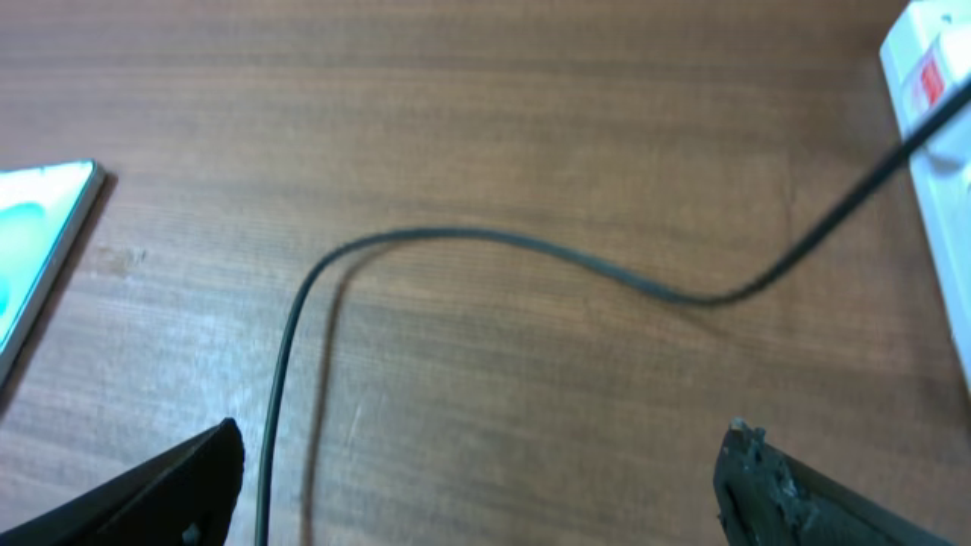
sideways and up-down gripper shift to the phone @ x=49, y=194: left: 22.8 cm, up: 0.2 cm
forward gap from the gripper tips along the gripper's axis to the phone @ x=49, y=194: 17.6 cm
